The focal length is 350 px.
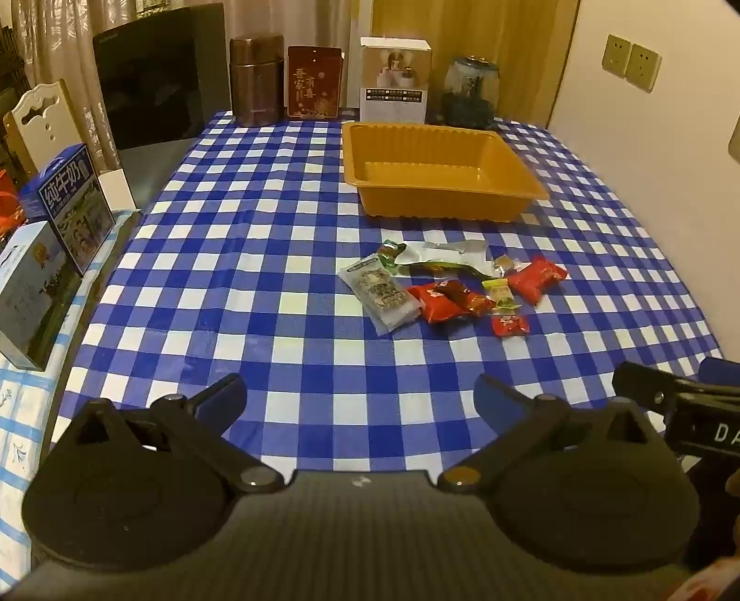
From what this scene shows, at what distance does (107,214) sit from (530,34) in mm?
1226

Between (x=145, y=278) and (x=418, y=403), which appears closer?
(x=418, y=403)

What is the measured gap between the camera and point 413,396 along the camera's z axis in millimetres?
286

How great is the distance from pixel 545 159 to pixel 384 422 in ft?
2.200

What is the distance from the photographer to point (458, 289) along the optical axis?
1.122 feet

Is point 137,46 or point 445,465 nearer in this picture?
point 445,465

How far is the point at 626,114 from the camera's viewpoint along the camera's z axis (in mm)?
500

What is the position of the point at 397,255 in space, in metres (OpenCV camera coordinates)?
(0.030, -0.049, 0.382)

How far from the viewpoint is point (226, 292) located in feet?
1.120

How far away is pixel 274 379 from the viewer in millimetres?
285

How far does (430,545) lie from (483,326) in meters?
0.319

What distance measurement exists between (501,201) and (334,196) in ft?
0.756

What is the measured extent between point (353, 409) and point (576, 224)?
0.468 metres

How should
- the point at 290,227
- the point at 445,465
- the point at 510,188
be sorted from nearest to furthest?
the point at 445,465 → the point at 290,227 → the point at 510,188

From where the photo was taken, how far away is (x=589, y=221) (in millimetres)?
505

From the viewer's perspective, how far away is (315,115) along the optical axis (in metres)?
0.647

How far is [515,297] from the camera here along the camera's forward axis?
1.223ft

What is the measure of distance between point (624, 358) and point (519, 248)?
0.202 meters

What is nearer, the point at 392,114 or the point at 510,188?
the point at 510,188

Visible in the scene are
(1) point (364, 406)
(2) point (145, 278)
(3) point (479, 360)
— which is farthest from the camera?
(2) point (145, 278)

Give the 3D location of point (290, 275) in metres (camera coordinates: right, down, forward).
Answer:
(-0.085, -0.027, 0.367)

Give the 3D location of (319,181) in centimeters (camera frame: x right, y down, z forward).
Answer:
(-7.6, -18.0, 50.0)

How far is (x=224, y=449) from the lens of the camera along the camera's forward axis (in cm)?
6.4
